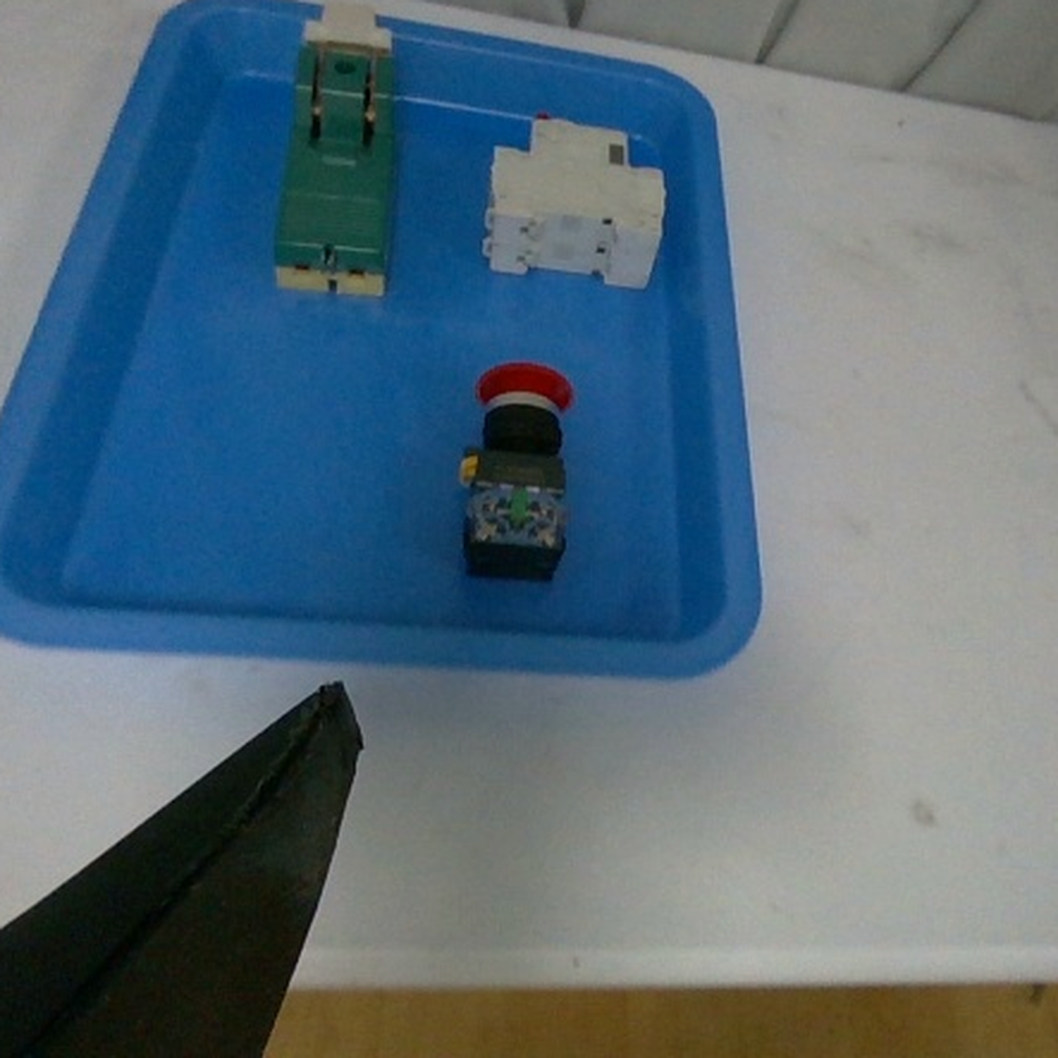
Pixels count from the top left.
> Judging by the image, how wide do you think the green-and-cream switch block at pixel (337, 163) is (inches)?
1.7 in, roughly.
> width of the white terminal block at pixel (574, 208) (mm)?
Somewhere near 75 mm.
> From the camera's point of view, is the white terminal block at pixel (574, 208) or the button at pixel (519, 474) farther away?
The white terminal block.
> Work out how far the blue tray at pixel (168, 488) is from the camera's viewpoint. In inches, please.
13.6 in.
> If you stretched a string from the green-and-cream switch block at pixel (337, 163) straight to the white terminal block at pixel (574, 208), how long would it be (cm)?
10.1 cm
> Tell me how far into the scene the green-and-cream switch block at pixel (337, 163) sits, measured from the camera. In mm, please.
Looks like 399 mm.
